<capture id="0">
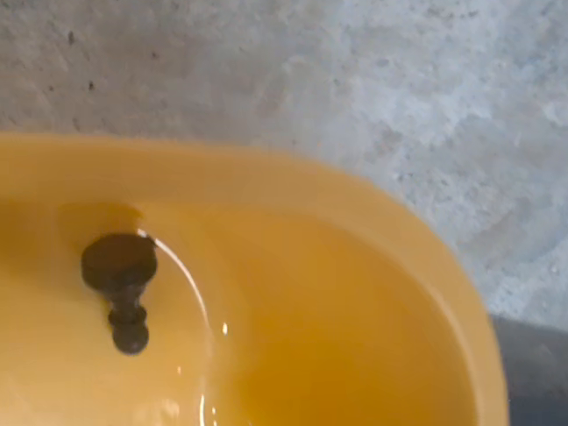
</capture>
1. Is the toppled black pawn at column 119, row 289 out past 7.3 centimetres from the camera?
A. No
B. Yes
B
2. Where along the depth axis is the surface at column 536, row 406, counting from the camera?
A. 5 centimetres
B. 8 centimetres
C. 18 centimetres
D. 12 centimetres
C
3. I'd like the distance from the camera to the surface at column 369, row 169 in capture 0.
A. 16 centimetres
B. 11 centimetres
A
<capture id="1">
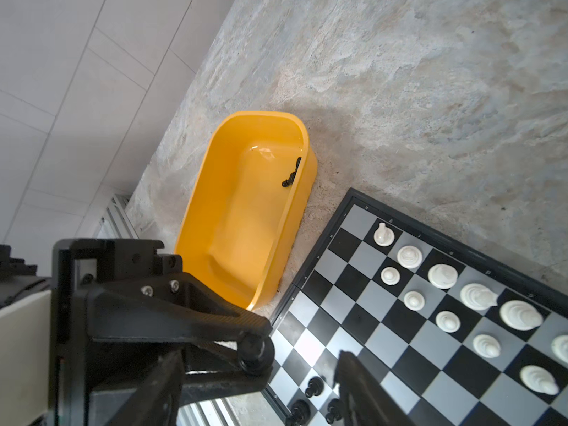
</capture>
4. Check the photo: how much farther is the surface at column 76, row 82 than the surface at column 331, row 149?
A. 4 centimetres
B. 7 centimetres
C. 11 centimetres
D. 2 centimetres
C
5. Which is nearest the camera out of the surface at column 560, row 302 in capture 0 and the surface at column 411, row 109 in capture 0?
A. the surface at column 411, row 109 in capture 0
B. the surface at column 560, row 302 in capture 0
A
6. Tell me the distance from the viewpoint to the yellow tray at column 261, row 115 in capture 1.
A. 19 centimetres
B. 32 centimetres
B
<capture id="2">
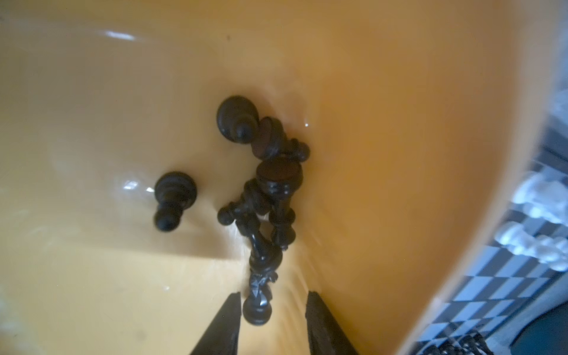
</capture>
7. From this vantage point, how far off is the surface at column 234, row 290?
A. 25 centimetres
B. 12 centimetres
B
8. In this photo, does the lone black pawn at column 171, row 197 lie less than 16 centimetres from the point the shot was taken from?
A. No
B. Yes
B
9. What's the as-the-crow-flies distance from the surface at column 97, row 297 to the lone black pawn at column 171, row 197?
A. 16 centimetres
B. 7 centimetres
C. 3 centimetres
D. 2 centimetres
B
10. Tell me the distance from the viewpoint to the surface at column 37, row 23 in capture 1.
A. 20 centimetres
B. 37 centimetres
B
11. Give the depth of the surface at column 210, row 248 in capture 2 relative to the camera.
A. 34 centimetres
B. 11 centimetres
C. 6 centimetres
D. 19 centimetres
B
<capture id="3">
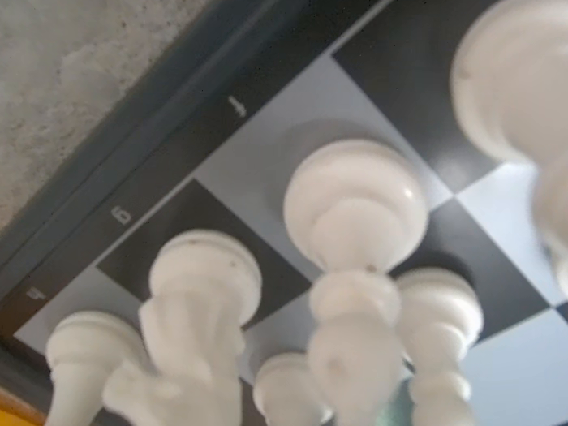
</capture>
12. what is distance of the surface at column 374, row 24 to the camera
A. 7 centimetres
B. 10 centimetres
A
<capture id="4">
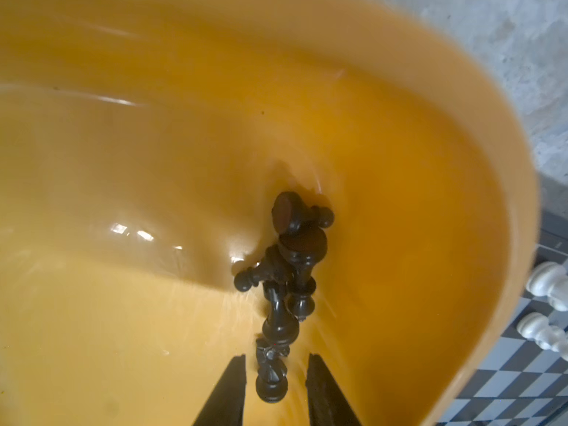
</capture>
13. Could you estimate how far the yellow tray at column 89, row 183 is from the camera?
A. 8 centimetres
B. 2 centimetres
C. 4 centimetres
A
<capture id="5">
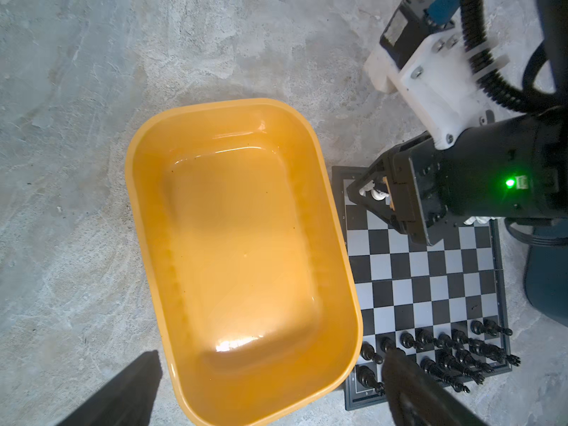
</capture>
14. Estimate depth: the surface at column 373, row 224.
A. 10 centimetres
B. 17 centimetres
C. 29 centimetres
C
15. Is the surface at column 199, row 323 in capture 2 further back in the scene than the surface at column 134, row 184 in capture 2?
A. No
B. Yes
B
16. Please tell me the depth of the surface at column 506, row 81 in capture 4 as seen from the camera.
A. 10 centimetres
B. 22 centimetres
A
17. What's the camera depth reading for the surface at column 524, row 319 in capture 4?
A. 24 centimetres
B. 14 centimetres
B
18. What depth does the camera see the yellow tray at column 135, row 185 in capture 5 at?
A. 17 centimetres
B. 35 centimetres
A
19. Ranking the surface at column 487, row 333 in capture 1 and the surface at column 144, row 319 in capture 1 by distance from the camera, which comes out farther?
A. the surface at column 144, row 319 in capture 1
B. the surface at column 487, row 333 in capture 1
B
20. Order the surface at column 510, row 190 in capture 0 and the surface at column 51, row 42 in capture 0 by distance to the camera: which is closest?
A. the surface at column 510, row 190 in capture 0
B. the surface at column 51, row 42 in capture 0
B
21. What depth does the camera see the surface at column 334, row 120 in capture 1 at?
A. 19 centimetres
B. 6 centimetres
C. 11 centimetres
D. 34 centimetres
D
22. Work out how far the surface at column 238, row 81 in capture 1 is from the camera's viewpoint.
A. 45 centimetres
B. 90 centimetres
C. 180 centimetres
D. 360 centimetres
A
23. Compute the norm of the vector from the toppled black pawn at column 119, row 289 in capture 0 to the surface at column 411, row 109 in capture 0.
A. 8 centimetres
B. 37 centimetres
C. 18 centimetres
A
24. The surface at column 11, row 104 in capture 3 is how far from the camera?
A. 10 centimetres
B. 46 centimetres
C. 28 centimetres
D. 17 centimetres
A
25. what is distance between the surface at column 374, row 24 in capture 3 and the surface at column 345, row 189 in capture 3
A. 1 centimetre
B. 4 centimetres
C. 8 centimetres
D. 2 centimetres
D
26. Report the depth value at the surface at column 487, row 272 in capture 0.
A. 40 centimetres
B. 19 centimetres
B
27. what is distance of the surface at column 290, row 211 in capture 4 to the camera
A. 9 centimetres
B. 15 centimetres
A
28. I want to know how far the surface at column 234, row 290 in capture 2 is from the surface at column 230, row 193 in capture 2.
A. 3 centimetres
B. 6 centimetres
B
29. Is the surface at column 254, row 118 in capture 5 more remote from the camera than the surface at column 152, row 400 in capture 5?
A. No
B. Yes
B
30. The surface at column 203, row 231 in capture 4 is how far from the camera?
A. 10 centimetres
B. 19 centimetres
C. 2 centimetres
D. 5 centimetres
A
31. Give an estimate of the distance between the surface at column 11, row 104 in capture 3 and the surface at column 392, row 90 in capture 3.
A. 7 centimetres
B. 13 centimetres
A
